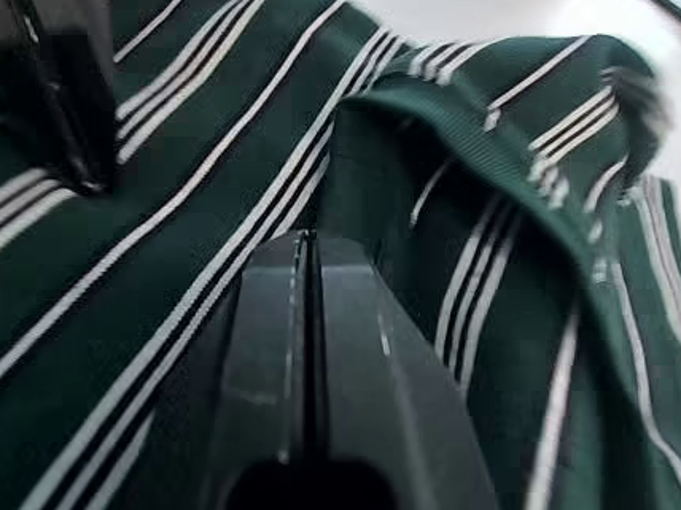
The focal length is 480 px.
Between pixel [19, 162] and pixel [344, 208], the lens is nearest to pixel [19, 162].
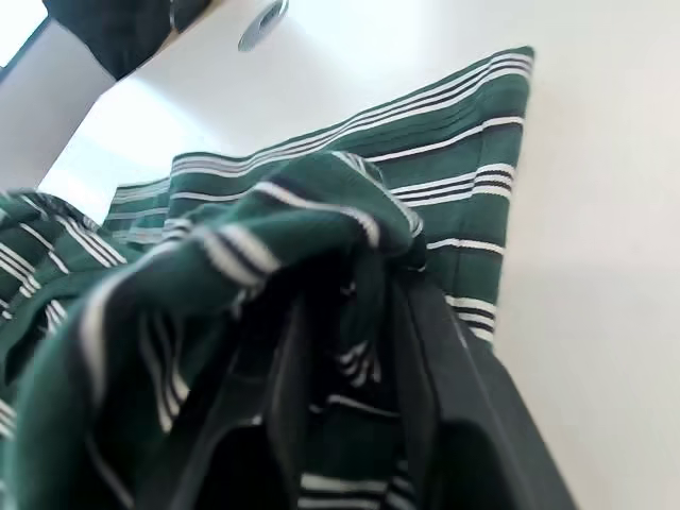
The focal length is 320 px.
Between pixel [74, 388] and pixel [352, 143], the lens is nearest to pixel [74, 388].
